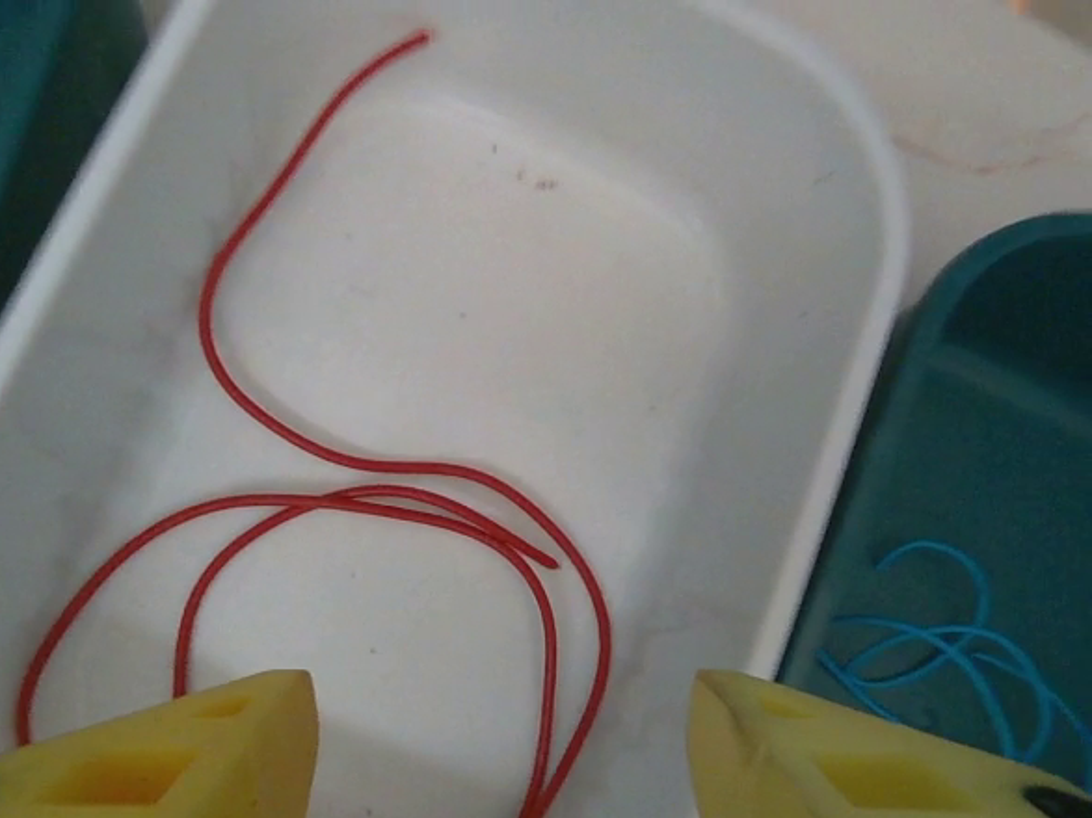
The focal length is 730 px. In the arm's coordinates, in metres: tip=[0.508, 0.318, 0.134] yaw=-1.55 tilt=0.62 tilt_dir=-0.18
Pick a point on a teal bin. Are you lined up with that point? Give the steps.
Teal bin: pixel (999, 372)
Going straight down, the gripper lands at: (445, 621)
Gap right in the image ≈ 0.168 m
Gap up in the image ≈ 0.074 m
Image right, in the arm's axes = (cos(yaw), sin(yaw)) = (cos(-1.55), sin(-1.55)) = (0.021, -1.000)
Image up, in the arm's axes = (-sin(yaw), cos(yaw)) = (1.000, 0.021)
Move = gap right × image right + gap up × image up = 0.168 × (0.021, -1.000) + 0.074 × (1.000, 0.021) = (0.078, -0.166) m
Goal = tip + move = (0.508, 0.318) + (0.078, -0.166) = (0.586, 0.152) m
Distance to move = √(0.078² + (-0.166)²) = 0.183 m
Lined up (within 0.02 m)? 0.183 ≥ 0.02, so no
